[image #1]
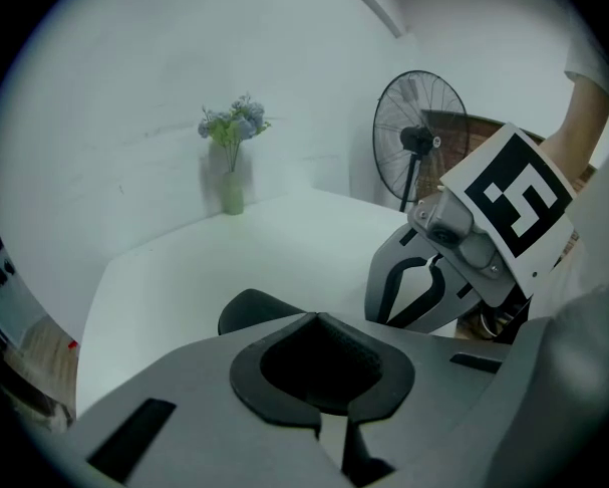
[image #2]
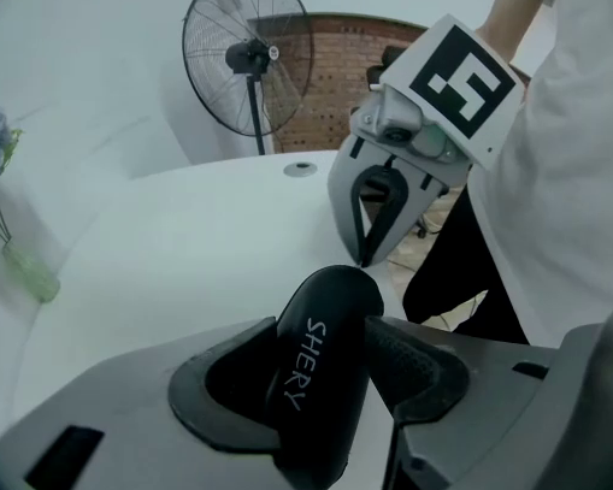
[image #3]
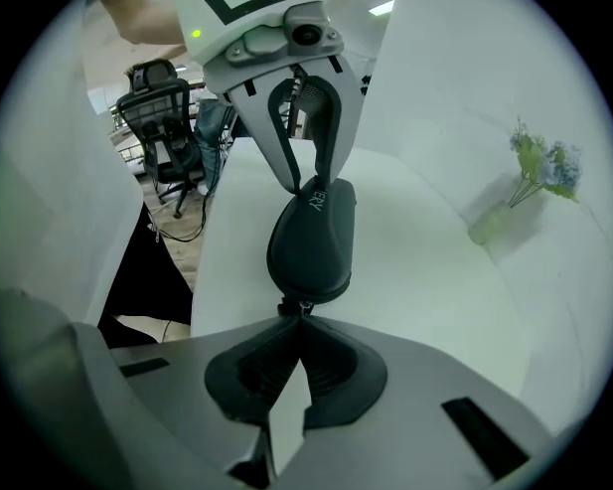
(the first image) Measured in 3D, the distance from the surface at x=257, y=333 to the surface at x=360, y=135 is 1.022m.
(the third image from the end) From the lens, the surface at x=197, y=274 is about 0.236m away.
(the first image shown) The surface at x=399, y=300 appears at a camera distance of 0.176m.
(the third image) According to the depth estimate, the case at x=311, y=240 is 0.120m from the camera.
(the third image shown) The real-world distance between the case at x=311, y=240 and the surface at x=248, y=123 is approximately 0.100m.
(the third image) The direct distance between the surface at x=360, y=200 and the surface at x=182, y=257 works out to 1.098m.
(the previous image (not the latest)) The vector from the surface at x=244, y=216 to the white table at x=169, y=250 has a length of 0.118m.
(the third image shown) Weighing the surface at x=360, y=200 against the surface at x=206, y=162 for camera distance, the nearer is the surface at x=360, y=200.
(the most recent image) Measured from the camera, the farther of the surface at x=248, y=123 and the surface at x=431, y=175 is the surface at x=431, y=175.
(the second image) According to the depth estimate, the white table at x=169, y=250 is 0.222m from the camera.
